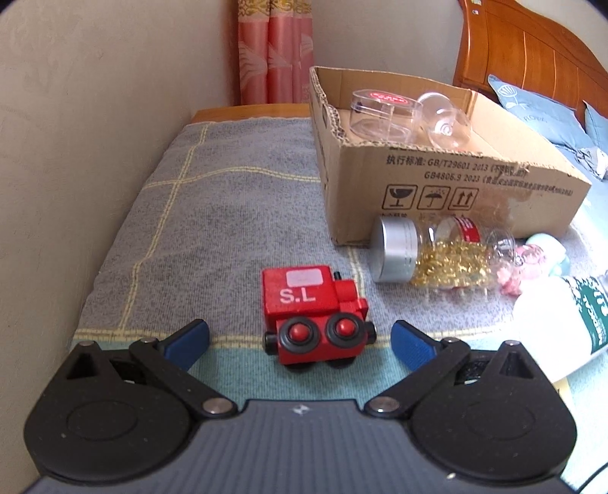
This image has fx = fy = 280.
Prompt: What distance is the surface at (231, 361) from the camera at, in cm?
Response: 13.8 cm

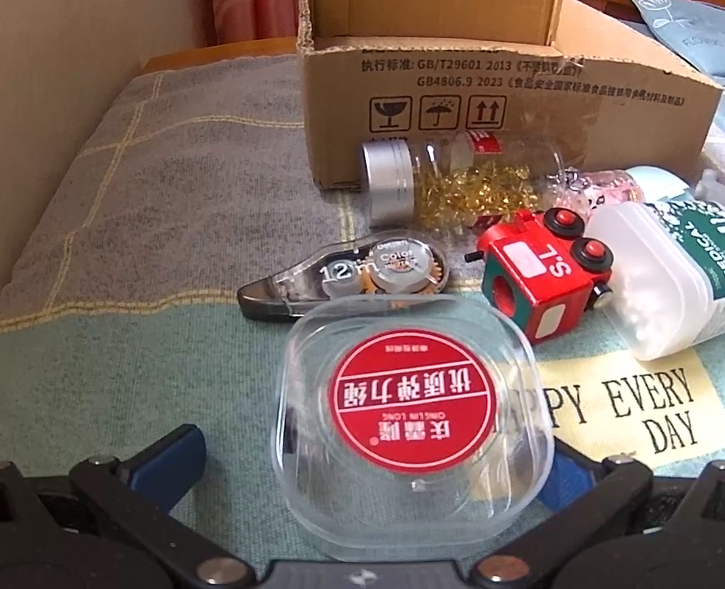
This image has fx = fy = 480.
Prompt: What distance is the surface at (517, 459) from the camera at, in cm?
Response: 11.1 cm

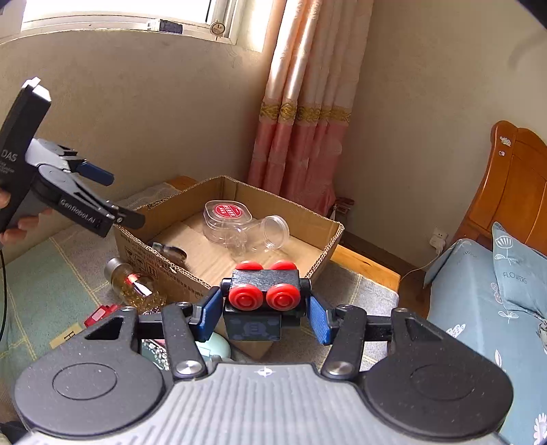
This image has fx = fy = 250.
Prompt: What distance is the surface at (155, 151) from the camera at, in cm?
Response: 52.1 cm

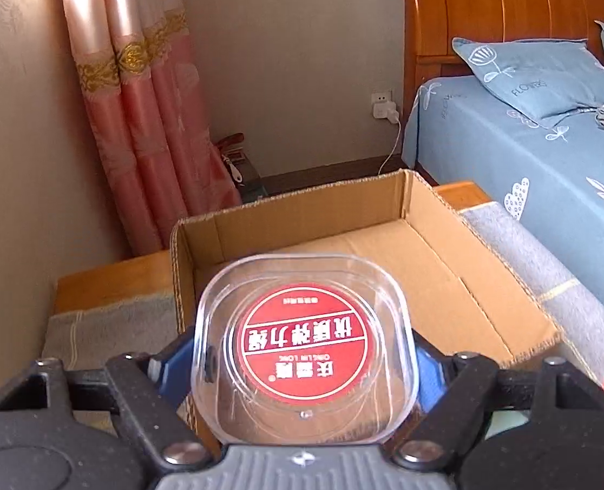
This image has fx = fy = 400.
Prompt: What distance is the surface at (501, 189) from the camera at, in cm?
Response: 91.9 cm

